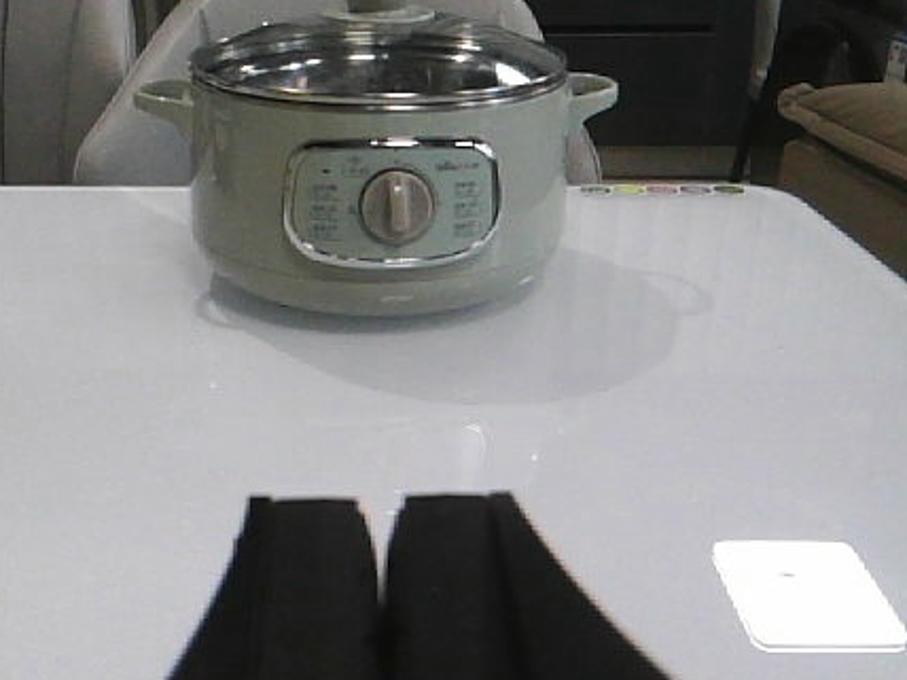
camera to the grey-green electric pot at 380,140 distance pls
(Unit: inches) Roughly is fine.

Roughly 22 inches.

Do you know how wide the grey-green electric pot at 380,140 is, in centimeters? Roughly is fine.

Roughly 26 centimeters.

